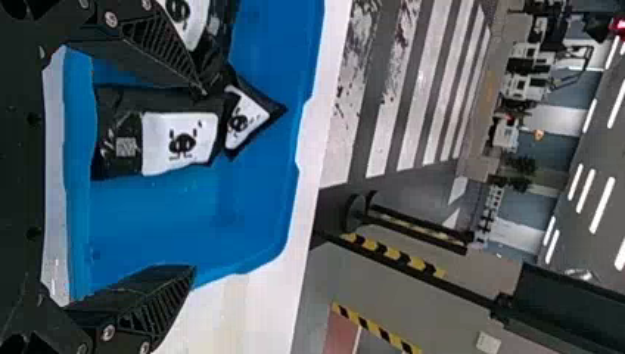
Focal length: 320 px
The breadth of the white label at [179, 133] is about 65 millimetres.
